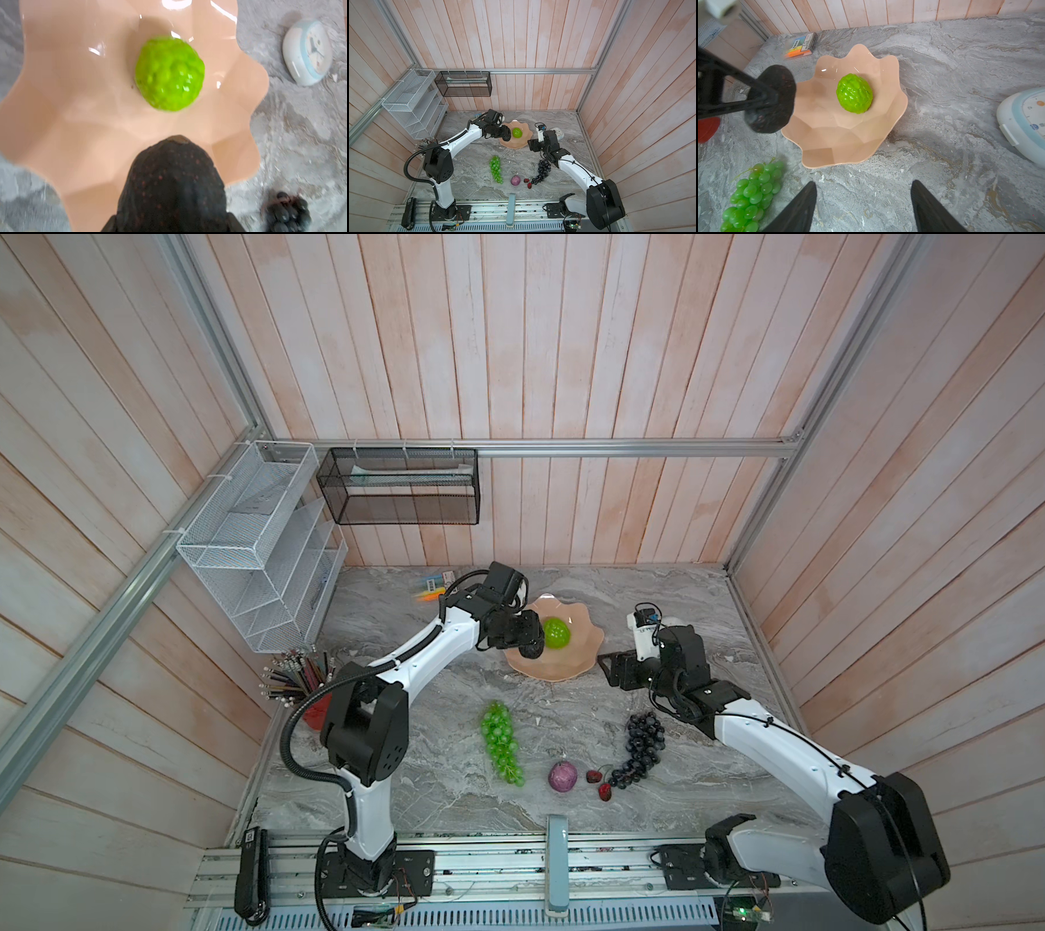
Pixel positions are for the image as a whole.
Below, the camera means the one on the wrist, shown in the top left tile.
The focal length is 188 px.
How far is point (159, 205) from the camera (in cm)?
7.3
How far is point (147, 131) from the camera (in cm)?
22.0
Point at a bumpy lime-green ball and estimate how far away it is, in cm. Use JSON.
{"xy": [169, 75], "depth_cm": 15.9}
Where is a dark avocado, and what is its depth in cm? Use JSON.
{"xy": [169, 191], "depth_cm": 7.5}
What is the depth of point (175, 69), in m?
0.158
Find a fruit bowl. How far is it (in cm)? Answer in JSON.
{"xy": [71, 89], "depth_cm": 16.9}
